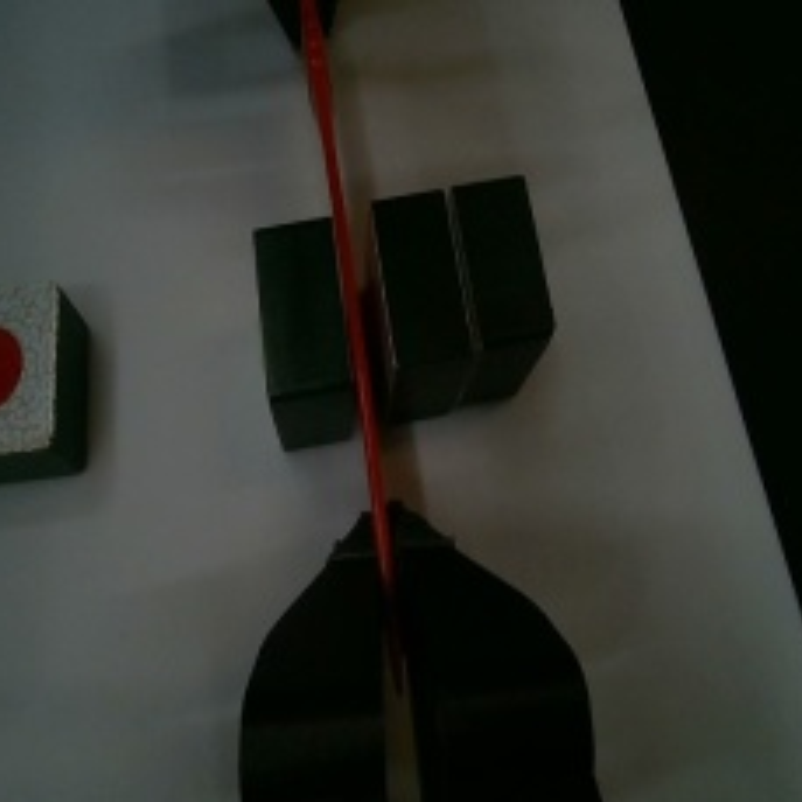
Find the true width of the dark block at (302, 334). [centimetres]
1.8 centimetres.

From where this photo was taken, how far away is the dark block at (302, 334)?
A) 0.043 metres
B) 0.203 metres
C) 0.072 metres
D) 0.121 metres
D) 0.121 metres

